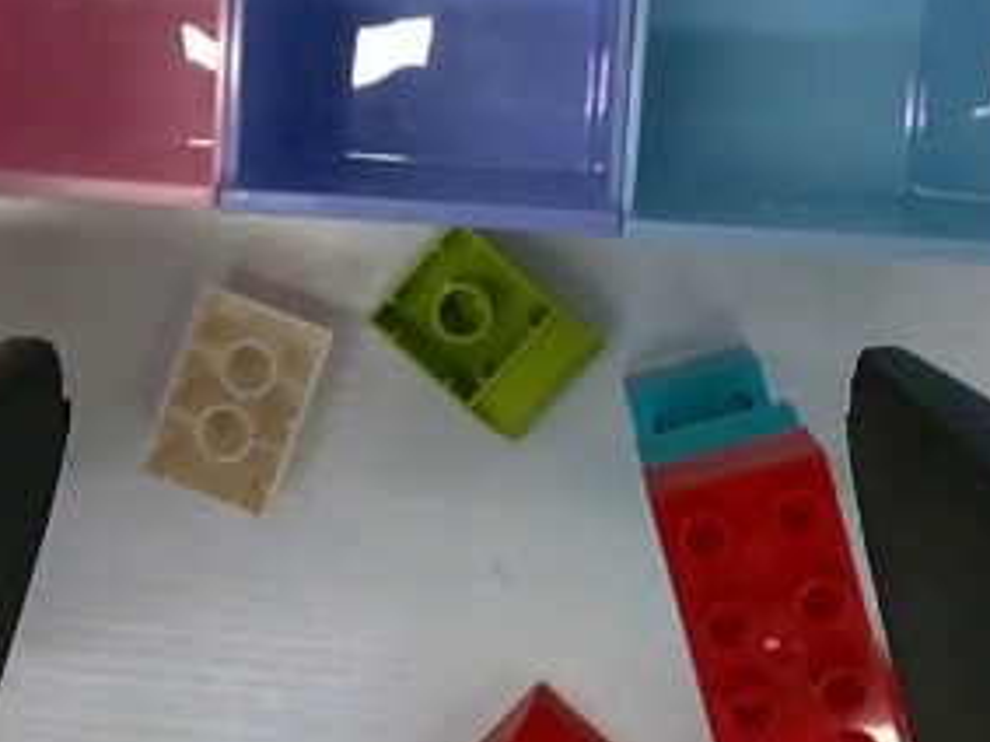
From the camera's viewpoint, on which side of the long red brick located at [774, 659] is the lime brick located at [488, 327] not located: right or left? Right
To crop this photo so the long red brick located at [774, 659] is cut out but the lime brick located at [488, 327] stays in, which side should be trimmed: right or left? Right
If you slide a sheet of paper up over the printed photo from its bottom edge, which of the long red brick located at [774, 659] or the lime brick located at [488, 327] gets hidden first? The long red brick
Should the camera swing left or right to carry the cream brick located at [243, 397] away from the centre of the view? Right
